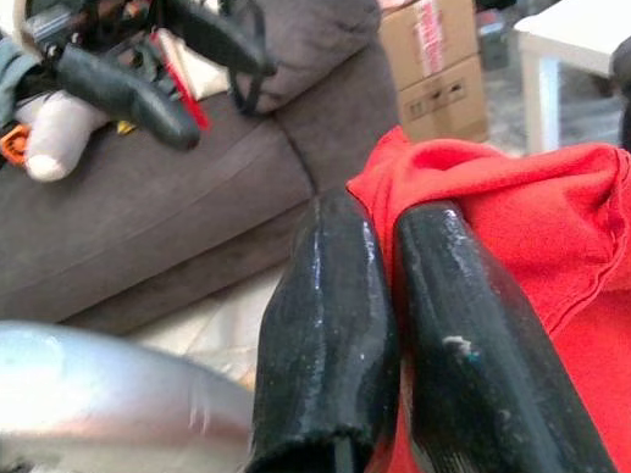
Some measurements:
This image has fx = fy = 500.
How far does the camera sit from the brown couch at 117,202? roughly 87.1cm
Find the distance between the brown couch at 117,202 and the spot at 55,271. roughly 17.3cm
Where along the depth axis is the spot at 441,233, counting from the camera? roughly 6.9cm
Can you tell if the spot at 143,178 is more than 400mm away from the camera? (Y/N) Y
